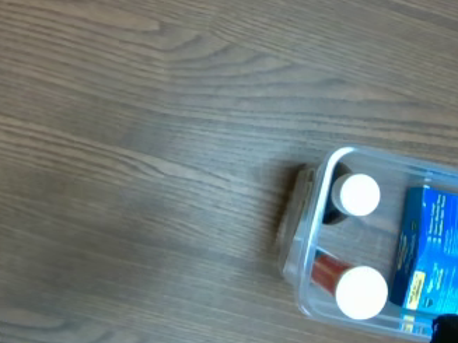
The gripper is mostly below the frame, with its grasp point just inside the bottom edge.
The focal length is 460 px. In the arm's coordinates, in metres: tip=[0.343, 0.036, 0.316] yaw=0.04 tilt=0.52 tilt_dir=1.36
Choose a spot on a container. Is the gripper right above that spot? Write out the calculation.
Container: at (313, 219)
Spot straight below the gripper: (159, 221)
Offset right in the picture ≈ 0.107 m
Offset up in the picture ≈ 0.009 m
Picture right, in the arm's axes = (cos(yaw), sin(yaw)) = (cos(0.04), sin(0.04)) = (0.999, 0.040)
Picture up, in the arm's axes = (-sin(yaw), cos(yaw)) = (-0.040, 0.999)
Move = offset right · picture right + offset up · picture up = 0.107 · (0.999, 0.040) + 0.009 · (-0.040, 0.999) = (0.107, 0.013) m
Target = tip + move = (0.343, 0.036) + (0.107, 0.013) = (0.450, 0.049) m
Length of the move = √(0.107² + 0.013²) = 0.108 m
Lined up (within 0.02 m)? 0.108 ≥ 0.02, so no
